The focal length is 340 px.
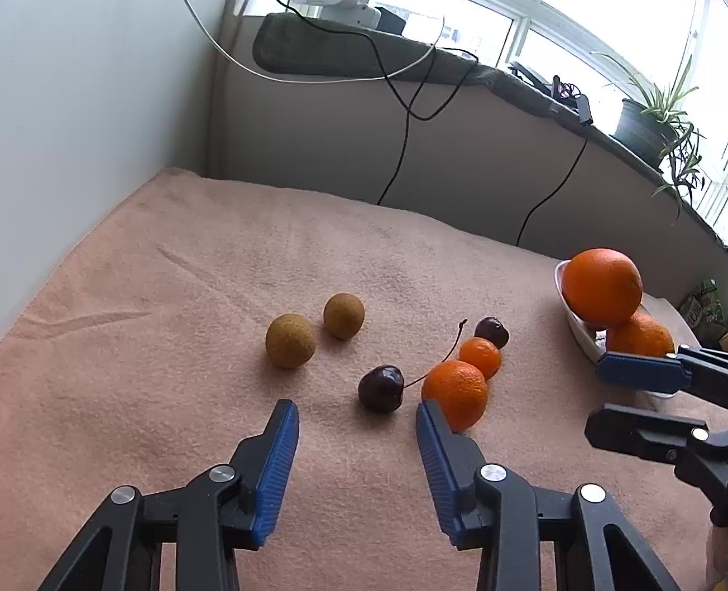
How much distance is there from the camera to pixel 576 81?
3.185 feet

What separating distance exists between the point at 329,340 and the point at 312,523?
107 millimetres

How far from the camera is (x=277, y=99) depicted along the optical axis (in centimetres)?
39.5

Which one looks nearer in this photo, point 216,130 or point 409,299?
point 409,299

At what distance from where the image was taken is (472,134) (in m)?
0.428

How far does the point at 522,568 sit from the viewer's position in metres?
0.043

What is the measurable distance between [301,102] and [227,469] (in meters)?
0.446

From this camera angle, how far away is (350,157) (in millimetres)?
447

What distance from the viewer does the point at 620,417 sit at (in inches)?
3.79

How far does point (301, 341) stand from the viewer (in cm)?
16.6

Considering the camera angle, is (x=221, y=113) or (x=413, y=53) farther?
(x=221, y=113)

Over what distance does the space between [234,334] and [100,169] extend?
0.182m

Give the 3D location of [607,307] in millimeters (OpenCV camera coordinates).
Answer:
(186, 5, 214)

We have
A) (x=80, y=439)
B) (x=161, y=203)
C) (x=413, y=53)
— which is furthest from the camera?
(x=413, y=53)

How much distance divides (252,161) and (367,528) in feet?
1.540

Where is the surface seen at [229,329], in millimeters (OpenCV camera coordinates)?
(-77, 19, 185)

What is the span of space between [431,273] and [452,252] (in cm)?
5.6

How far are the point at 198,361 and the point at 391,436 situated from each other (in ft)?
0.352

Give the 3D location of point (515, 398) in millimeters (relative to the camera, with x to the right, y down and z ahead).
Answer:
(99, 66, 202)

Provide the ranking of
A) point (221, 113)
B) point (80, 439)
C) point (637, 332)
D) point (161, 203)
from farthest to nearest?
point (221, 113), point (161, 203), point (637, 332), point (80, 439)

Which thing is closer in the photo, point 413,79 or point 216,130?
point 413,79

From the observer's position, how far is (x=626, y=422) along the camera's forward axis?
9.5 cm

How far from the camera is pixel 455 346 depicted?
22.3 cm
